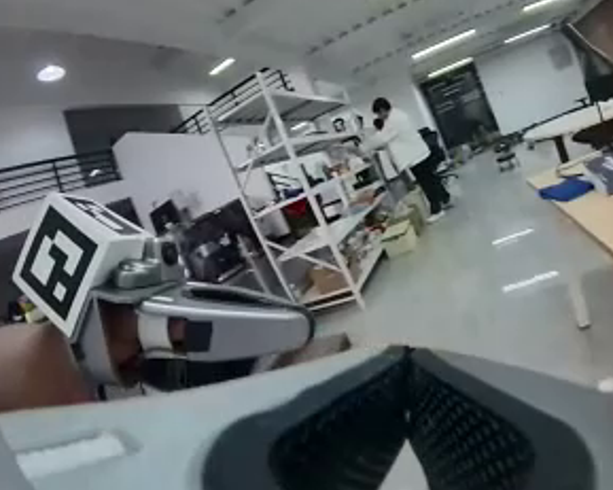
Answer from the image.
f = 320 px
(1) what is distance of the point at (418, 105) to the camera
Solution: 16.0 ft.
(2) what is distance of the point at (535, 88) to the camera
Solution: 12.8 ft.
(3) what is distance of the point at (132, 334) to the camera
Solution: 0.6 ft.
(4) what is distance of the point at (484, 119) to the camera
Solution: 14.7 ft.
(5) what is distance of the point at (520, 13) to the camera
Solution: 11.7 ft.
